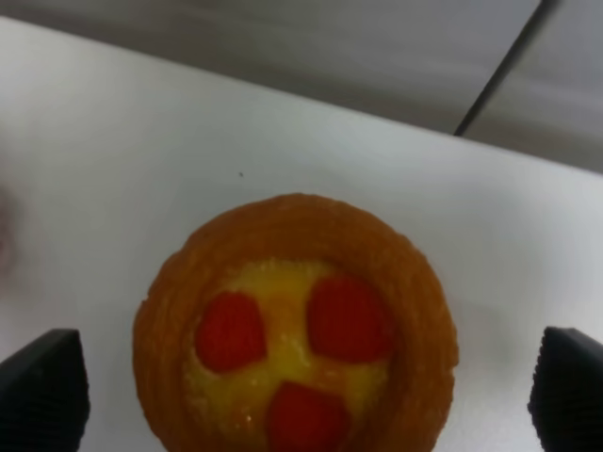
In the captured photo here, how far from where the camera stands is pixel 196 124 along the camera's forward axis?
0.537 feet

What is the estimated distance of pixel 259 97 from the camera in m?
0.162

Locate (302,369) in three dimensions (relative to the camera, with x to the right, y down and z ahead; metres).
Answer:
(0.001, 0.031, 0.125)

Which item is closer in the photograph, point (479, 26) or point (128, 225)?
point (479, 26)

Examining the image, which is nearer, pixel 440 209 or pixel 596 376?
pixel 596 376

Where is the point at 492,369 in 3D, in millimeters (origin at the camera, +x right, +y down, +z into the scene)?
(51, 37, 152)

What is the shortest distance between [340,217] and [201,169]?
0.176 ft

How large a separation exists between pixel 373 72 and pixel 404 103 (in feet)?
0.053

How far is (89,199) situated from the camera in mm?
167

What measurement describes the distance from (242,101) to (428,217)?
0.062 m

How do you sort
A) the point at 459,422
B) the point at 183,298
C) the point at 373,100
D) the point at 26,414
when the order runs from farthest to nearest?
the point at 373,100 → the point at 459,422 → the point at 183,298 → the point at 26,414

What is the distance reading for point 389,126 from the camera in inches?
6.21

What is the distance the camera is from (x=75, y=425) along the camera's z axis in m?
0.109

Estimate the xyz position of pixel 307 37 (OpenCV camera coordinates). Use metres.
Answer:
(0.002, -0.057, 0.169)

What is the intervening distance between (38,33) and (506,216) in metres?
0.145

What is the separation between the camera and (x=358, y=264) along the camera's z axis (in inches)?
4.92

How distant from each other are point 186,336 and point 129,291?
4.3 centimetres

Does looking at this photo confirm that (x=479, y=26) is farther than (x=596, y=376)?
Yes

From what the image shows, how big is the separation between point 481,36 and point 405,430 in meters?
0.094

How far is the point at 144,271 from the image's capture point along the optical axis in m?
0.164

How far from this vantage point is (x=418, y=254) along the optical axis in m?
0.128

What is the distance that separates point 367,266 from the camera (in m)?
0.125

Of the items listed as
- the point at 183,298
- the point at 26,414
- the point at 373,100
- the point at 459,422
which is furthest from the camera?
the point at 373,100
